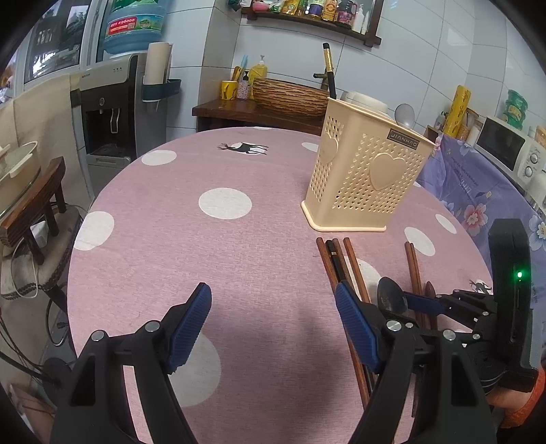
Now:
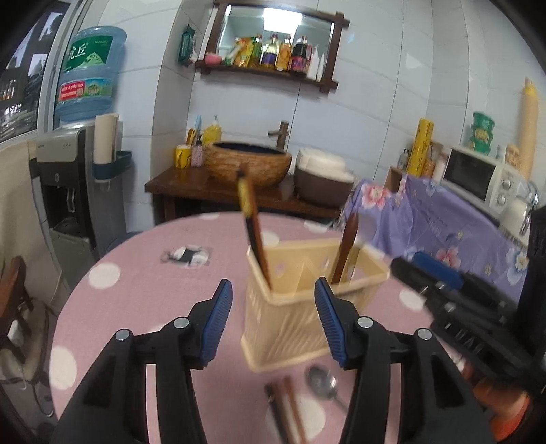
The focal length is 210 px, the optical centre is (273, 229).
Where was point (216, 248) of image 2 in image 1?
[272, 147]
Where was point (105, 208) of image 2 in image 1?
[149, 130]
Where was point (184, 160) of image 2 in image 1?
[230, 92]
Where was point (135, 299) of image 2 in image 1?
[193, 170]
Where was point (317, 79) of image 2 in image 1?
[362, 33]
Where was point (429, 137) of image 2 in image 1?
[466, 103]
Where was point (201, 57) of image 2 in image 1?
[248, 4]
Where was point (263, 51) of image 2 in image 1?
[310, 3]
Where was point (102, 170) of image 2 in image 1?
[152, 92]
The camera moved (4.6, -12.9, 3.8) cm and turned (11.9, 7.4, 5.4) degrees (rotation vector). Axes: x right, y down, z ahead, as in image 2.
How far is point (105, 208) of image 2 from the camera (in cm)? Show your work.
Same point in image 1: (149, 130)
Lens distortion: too large to triangulate
Depth by eye ≈ 64.6 cm
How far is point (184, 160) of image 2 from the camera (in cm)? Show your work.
Same point in image 1: (230, 92)
Lens distortion: too large to triangulate
Depth by eye ≈ 94.2 cm
